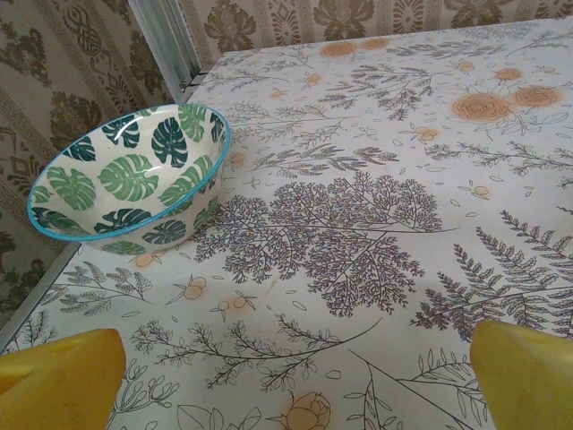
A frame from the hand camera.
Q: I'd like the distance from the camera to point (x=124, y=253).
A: 195 mm
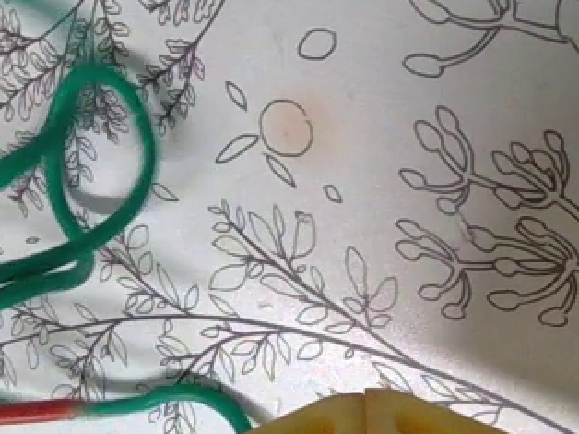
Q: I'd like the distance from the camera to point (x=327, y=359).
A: 116 mm
